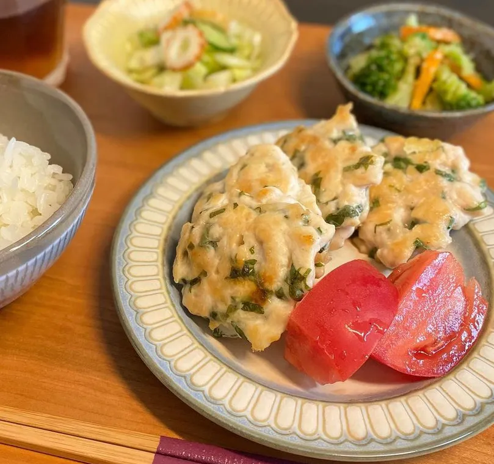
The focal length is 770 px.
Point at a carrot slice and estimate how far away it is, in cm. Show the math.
Position in the image: (431, 33)
Endpoints: (400, 29), (460, 37)
Span in the image = sqrt((460 - 400)^2 + (37 - 29)^2) = 61 px
Physical span: about 3.7 cm
Depth = focal length * physical span / span in the image = 770 * 3.7 / 61 = 46.7 cm
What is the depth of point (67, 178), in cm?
34.9
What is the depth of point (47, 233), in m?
0.312
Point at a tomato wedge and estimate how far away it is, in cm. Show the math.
Position in the image: (432, 316)
Endpoints: (414, 375), (450, 254)
Span in the image = sqrt((450 - 414)^2 + (375 - 254)^2) = 126 px
Physical span: about 5.4 cm
Depth = focal length * physical span / span in the image = 770 * 5.4 / 126 = 33.0 cm
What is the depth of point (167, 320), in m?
0.332
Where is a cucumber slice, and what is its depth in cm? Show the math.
Position in the image: (214, 35)
Endpoints: (188, 19), (234, 51)
Span in the image = sqrt((234 - 188)^2 + (51 - 19)^2) = 56 px
Physical span: about 3.2 cm
Depth = focal length * physical span / span in the image = 770 * 3.2 / 56 = 44.0 cm
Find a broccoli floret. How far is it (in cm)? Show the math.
Position in the image: (381, 68)
Endpoints: (369, 94), (395, 36)
Span in the image = sqrt((395 - 369)^2 + (94 - 36)^2) = 64 px
Physical span: about 3.7 cm
Depth = focal length * physical span / span in the image = 770 * 3.7 / 64 = 44.5 cm
